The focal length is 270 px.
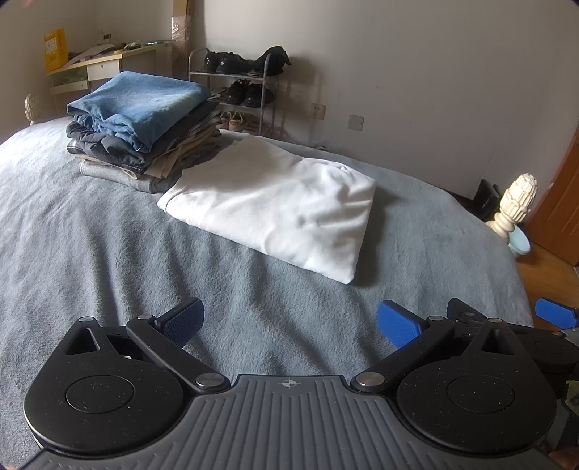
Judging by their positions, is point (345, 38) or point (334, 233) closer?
point (334, 233)

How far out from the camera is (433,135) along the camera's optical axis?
1.290 m

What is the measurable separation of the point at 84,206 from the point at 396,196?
0.561 metres

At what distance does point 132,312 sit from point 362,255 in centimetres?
29.8

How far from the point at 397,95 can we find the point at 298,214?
1.261 m

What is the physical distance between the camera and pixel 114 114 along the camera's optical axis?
1.141 feet

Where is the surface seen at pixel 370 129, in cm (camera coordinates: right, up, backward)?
(45.0, 61.0, -138.4)

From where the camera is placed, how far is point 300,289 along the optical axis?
1.015ft

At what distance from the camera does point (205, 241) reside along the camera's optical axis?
344 millimetres

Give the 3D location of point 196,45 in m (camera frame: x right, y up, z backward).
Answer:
(-0.568, 1.182, -1.273)

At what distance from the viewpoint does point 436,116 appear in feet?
4.010

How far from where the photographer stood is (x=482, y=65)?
3.082 ft

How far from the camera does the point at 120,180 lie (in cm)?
40.8

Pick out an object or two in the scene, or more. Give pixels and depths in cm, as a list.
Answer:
- bed (90, 235): 31.5 cm

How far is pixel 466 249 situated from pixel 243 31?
1527 millimetres

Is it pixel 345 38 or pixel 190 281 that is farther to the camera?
pixel 345 38

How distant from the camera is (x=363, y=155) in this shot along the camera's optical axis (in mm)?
1488

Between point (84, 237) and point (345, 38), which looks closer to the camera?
point (84, 237)
